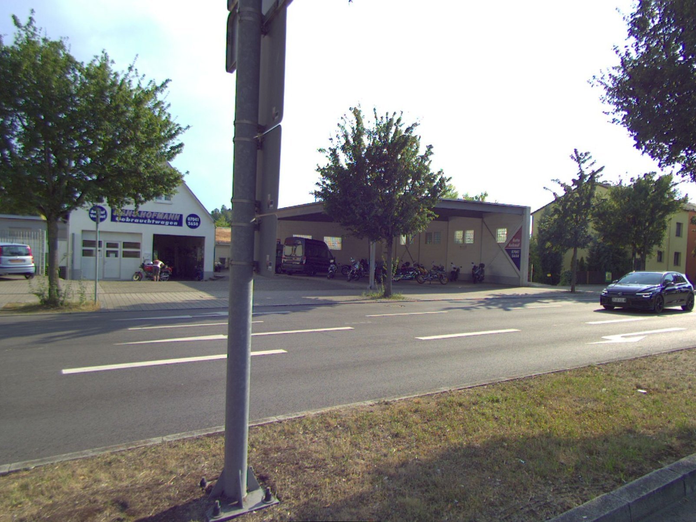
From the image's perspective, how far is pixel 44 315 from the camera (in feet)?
35.0

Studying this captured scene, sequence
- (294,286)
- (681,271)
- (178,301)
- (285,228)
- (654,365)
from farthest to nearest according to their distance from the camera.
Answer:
1. (681,271)
2. (285,228)
3. (294,286)
4. (178,301)
5. (654,365)

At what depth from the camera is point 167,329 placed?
348 inches

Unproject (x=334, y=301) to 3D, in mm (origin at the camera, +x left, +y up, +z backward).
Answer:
(508, -1425, -15631)

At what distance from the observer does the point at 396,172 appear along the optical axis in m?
17.4

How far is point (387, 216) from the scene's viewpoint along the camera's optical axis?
18.1m

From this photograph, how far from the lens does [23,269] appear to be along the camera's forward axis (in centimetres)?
1793

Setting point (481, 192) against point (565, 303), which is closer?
point (565, 303)

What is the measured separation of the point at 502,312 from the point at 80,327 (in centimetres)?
1136

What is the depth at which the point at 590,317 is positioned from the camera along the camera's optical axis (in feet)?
41.3

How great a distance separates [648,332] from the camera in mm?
9924

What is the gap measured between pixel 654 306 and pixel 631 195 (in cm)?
1622

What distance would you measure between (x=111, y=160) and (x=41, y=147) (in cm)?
198

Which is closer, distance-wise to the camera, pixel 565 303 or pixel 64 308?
pixel 64 308

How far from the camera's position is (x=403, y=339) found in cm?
840

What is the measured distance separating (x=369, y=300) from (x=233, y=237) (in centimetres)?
1420

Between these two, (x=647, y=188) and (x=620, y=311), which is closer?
(x=620, y=311)

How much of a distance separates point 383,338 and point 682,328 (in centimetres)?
787

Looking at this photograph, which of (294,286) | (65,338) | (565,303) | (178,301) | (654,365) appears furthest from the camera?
(294,286)

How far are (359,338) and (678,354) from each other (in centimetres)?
510

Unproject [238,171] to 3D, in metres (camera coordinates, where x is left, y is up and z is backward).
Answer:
(0.61, 0.48, -2.36)

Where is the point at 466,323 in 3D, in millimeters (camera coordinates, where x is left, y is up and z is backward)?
(-2988, -1518, -10843)

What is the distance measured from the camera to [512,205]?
94.2 ft
